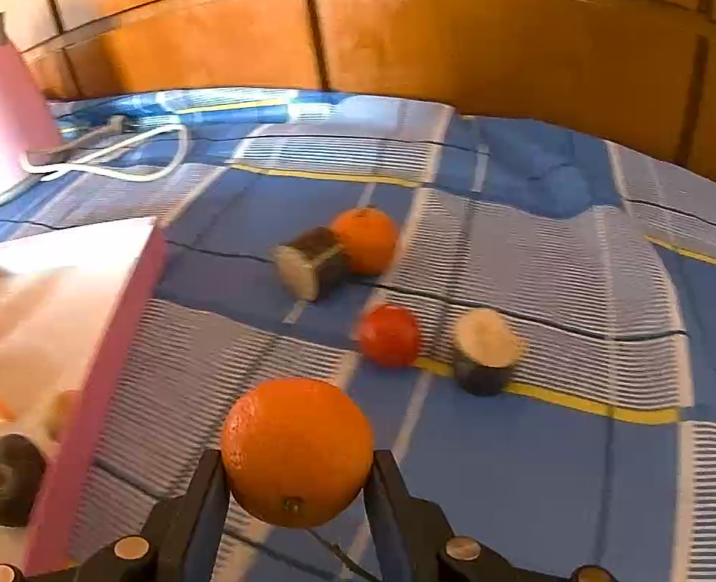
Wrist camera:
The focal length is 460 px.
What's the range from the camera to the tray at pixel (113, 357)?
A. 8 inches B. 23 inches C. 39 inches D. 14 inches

A.

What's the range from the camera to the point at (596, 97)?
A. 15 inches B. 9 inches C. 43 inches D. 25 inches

A.

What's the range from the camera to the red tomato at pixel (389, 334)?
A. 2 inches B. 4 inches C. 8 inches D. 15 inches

C.

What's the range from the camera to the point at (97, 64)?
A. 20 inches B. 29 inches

A.

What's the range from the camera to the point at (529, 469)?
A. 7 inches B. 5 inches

A.

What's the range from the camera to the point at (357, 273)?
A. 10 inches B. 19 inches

A.

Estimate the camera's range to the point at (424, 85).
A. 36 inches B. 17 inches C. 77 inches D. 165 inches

B.

